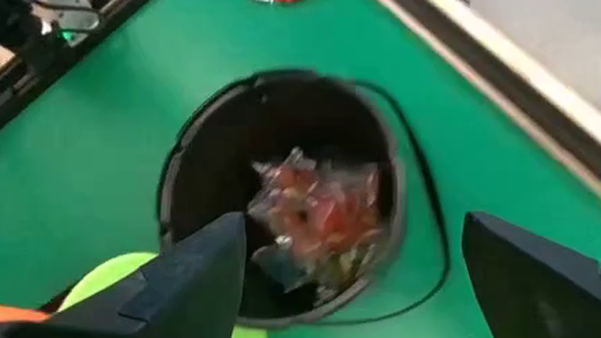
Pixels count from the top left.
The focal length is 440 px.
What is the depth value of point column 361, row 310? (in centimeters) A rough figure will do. Approximately 38 cm.
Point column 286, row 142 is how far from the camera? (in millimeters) 396 mm from the camera.
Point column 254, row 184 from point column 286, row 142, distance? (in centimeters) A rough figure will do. Approximately 5 cm.
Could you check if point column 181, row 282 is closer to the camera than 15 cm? yes
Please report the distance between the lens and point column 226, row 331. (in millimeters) Close to 93 mm.
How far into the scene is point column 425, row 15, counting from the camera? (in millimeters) Looks like 439 mm.
